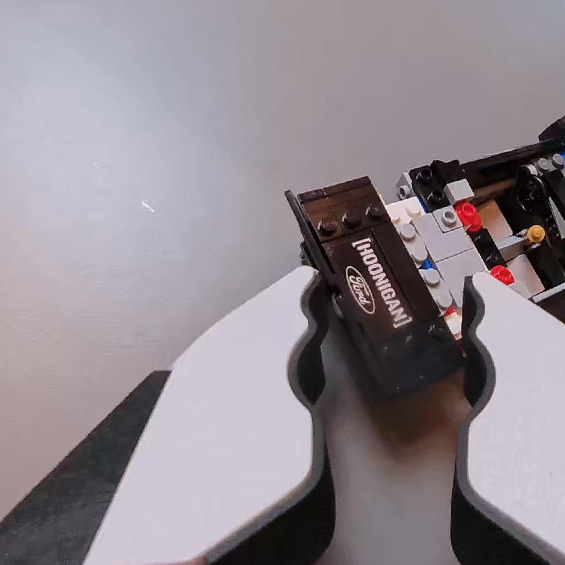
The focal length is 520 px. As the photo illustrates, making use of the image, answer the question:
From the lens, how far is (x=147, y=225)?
173 mm

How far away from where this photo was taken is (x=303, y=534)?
0.070 metres

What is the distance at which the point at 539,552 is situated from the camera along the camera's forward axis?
0.057 metres

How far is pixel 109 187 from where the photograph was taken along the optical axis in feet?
0.578

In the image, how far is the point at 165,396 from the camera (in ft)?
0.300

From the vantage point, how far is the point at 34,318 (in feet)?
0.517

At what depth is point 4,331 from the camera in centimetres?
15.5
